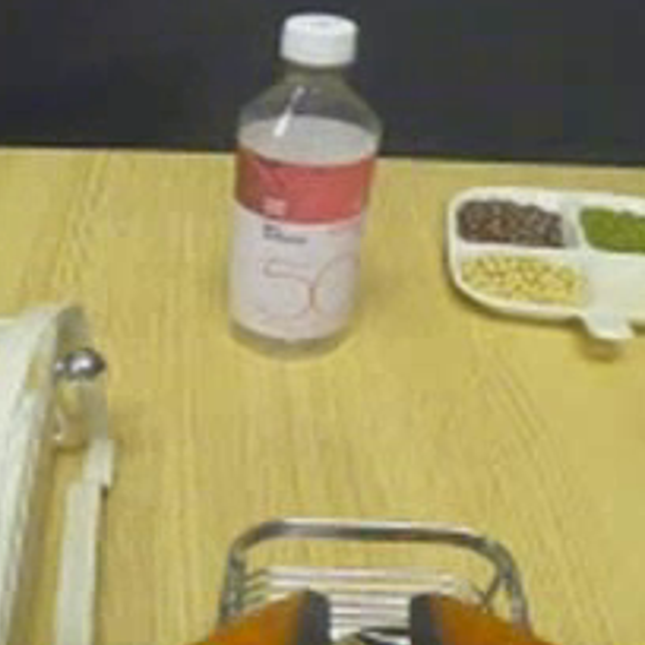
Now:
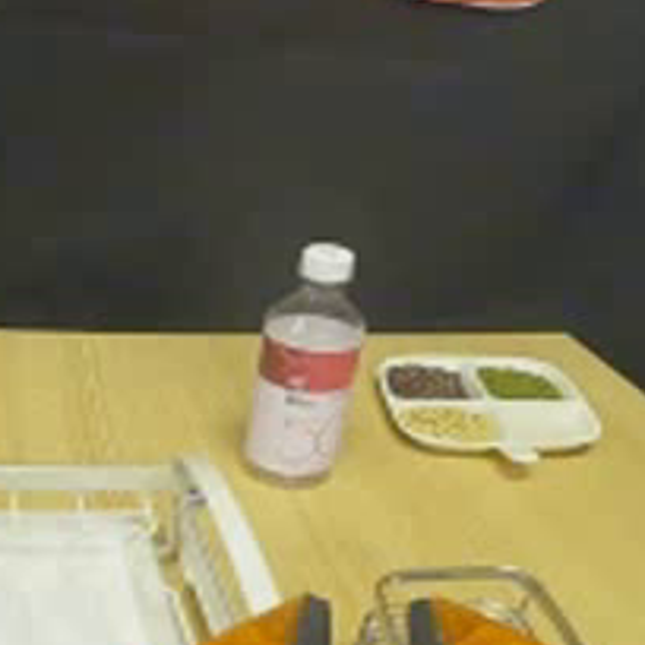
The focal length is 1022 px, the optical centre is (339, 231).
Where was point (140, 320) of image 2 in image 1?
[161, 136]
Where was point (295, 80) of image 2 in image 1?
out of view
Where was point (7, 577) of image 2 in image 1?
out of view
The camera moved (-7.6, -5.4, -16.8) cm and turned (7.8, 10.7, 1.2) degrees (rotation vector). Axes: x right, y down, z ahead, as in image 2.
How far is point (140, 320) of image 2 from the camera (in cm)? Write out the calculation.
Same point in image 1: (161, 136)
Lens distortion: too large to triangulate
Depth ≈ 88.0 cm
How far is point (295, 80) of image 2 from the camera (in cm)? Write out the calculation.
Same point in image 1: out of view, so can't triangulate
Depth ≈ 84.3 cm
